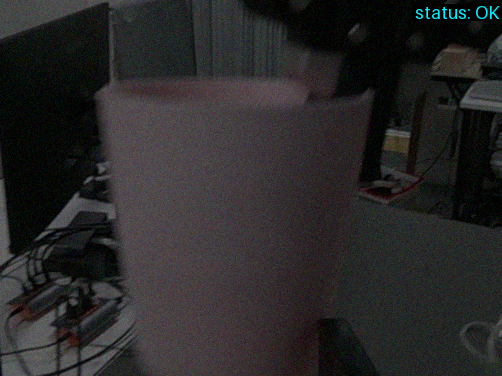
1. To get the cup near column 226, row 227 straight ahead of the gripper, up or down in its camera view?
up
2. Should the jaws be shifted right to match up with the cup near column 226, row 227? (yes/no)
Yes
